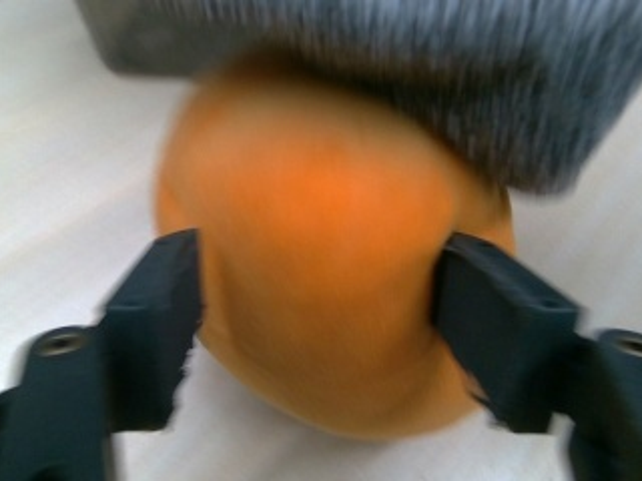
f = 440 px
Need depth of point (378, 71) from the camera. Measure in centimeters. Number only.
9.3
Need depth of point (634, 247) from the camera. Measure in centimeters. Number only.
24.5
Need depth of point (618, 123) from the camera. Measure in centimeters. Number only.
30.8
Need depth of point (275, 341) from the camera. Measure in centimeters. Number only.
9.6
